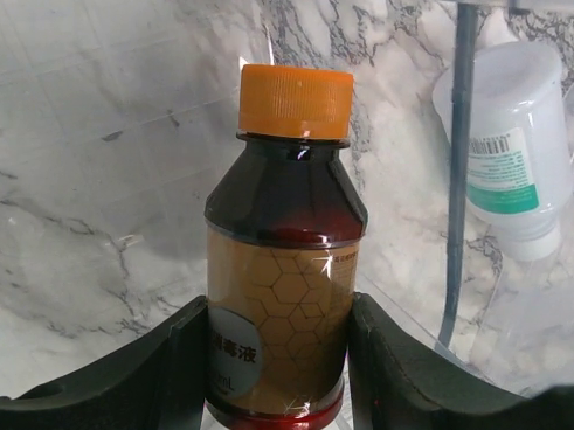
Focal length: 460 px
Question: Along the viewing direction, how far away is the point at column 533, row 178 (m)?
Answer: The depth is 0.178 meters.

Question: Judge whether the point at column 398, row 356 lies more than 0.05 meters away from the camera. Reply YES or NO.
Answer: YES

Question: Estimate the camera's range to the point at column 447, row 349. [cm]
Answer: Its depth is about 28.4 centimeters.

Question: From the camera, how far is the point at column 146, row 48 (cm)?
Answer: Depth: 14.3 centimeters.

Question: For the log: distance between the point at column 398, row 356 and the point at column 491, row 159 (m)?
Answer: About 0.114 meters.

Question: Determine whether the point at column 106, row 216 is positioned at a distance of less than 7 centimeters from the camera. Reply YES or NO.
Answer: NO

